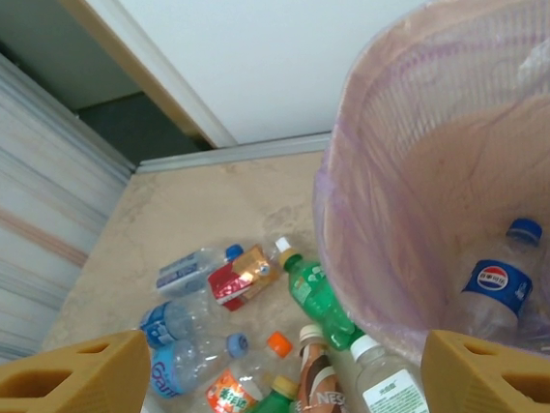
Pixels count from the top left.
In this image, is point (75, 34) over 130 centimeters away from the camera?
Yes.

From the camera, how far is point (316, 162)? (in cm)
Close to 66.5 centimeters.

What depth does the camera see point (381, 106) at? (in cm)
I'd estimate 28.2 centimeters.

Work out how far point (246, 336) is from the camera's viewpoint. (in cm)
Estimated at 54.0 centimeters.

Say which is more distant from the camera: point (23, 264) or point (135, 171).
Point (135, 171) is the more distant one.

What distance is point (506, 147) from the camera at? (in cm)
Maybe 33.9 centimeters.

